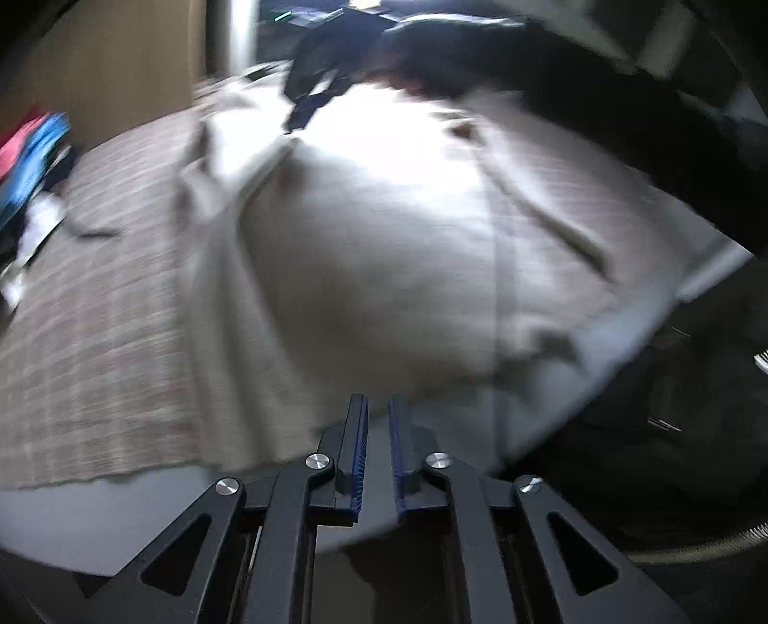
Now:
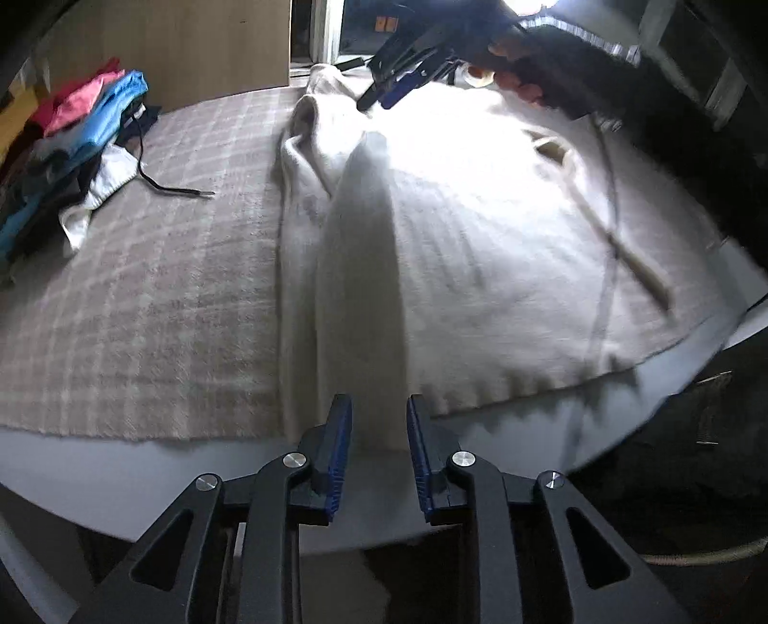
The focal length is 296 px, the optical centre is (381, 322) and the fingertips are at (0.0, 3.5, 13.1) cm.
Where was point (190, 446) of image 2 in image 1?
[131, 479]
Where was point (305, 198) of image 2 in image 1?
[204, 225]
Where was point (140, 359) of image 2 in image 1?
[79, 404]
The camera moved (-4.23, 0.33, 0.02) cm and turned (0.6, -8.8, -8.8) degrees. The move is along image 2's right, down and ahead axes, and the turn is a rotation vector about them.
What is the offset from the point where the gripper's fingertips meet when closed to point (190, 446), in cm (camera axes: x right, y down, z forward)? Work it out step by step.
Match in image 1: (131, 479)
Lens distortion: too large to triangulate
Estimated depth ≈ 15.4 cm
Right of the camera ≈ -12.7 cm
Down from the camera ≈ 8.3 cm
From the fingertips = (right, down, depth) − fingertips = (-12.7, 8.3, 15.4) − (0.0, 3.5, 13.1) = (-12.7, 4.8, 2.3) cm
Would closing now pinch that exact spot? no
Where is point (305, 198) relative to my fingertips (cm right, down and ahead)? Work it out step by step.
Match in image 1: (204, 225)
Lens distortion: too large to triangulate
Estimated depth ≈ 23.3 cm
Right of the camera ≈ -6.5 cm
Down from the camera ≈ -10.6 cm
From the fingertips = (right, down, depth) − fingertips = (-6.5, -10.6, 23.3) − (0.0, 3.5, 13.1) = (-6.5, -14.1, 10.2) cm
Would closing now pinch that exact spot? no
